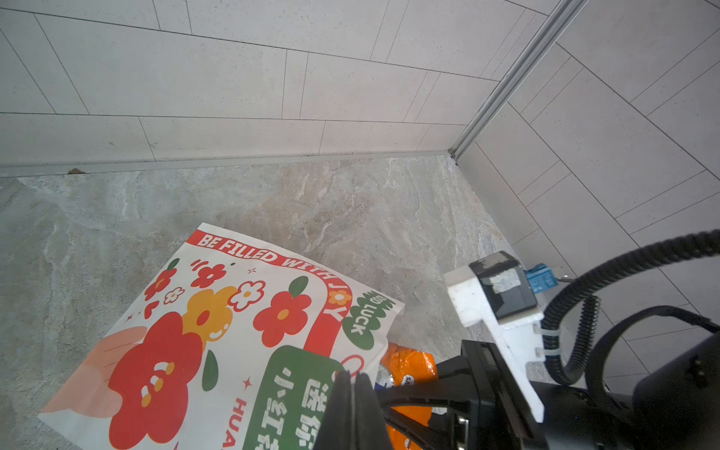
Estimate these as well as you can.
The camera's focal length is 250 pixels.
Q: distance from camera to the surface at <201, 74>?
a) 39 centimeters
b) 67 centimeters
A: a
Q: Is the surface at <469, 123> nearer to the point the photo was taken from than the surface at <639, 194>?
a) Yes
b) No
A: b
Q: Is the surface at <637, 66> less than 20 centimeters out from the lens?
a) Yes
b) No
A: b
Q: distance camera the surface at <499, 82>
a) 126 centimeters
b) 250 centimeters
c) 63 centimeters
A: c
Q: How far is the surface at <249, 222> from where the picture was taken?
a) 45 centimeters
b) 23 centimeters
c) 86 centimeters
A: a
